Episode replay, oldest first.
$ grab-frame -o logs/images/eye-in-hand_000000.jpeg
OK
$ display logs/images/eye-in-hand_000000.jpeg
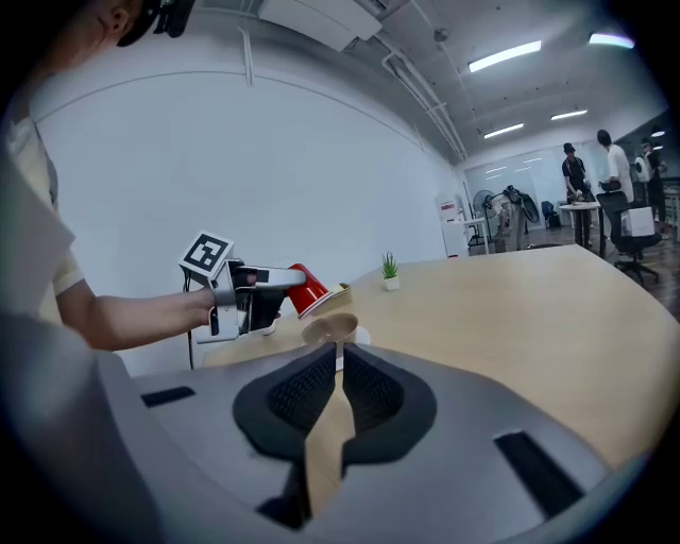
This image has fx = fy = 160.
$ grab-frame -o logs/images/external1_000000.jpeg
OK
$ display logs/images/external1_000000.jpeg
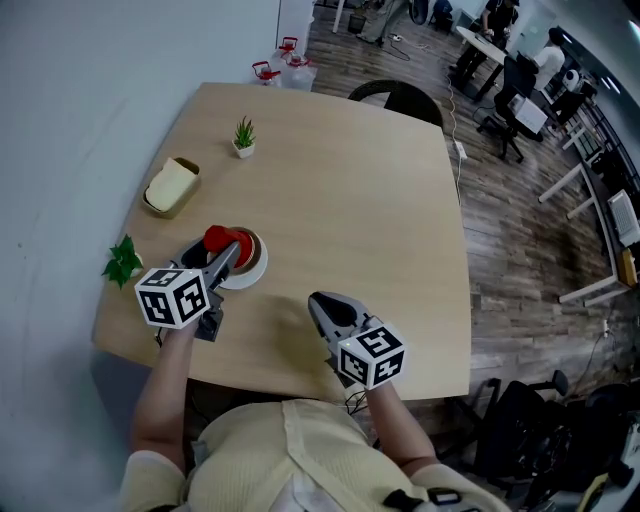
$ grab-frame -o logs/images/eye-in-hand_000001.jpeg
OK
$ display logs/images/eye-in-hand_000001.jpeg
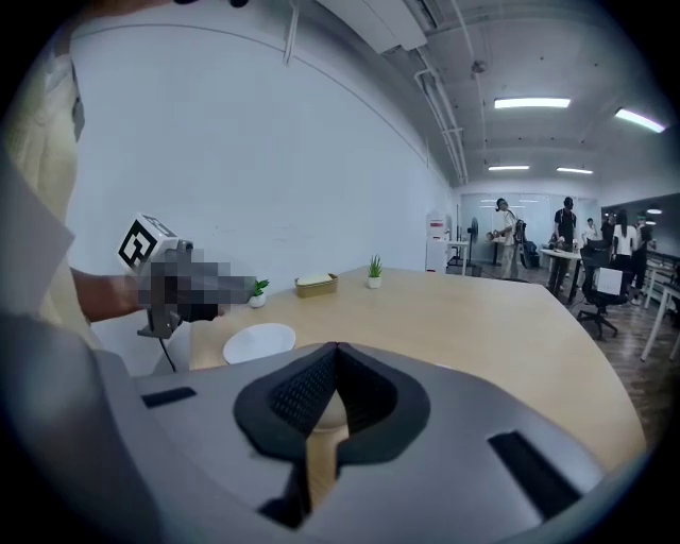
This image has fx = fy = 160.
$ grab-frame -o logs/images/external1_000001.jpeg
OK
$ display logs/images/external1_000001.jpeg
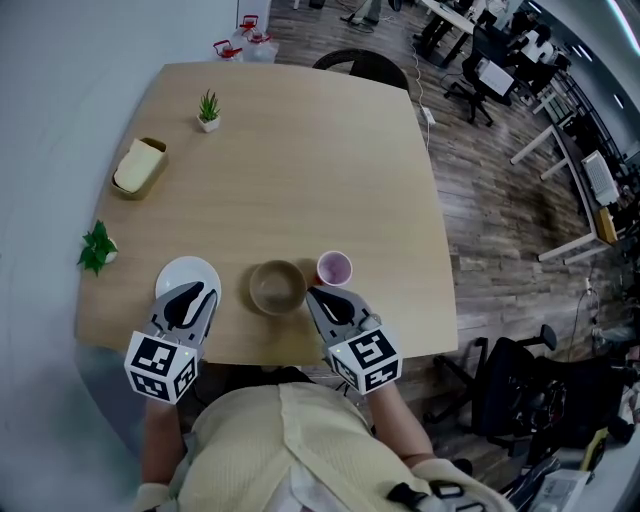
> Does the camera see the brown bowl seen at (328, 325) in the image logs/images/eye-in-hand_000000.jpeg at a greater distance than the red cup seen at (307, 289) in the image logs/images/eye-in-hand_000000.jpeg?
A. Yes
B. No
A
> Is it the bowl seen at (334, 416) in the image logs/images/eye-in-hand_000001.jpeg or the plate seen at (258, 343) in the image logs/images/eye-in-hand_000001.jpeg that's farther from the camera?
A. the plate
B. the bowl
A
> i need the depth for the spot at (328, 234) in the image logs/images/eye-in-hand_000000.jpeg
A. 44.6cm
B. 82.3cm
B
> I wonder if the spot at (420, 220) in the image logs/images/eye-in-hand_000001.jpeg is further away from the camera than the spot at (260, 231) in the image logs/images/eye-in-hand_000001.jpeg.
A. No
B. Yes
B
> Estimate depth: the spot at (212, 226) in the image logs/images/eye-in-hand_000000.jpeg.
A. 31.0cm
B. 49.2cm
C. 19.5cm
B
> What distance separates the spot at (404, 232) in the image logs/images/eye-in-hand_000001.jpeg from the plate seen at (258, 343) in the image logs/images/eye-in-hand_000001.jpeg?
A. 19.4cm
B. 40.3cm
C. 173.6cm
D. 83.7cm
C
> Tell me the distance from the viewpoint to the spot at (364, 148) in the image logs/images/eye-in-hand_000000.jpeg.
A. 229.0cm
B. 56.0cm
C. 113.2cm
C
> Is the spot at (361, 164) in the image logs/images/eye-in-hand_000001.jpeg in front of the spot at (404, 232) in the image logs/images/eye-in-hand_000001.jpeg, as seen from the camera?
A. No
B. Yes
B
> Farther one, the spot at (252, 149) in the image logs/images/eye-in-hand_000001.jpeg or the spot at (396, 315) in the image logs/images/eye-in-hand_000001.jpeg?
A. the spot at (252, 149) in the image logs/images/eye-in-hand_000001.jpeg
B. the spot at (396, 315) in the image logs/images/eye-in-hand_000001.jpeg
A
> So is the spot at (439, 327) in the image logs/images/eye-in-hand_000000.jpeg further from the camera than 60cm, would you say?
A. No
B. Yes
A
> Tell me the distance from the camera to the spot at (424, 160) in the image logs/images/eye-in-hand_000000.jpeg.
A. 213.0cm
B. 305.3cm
A
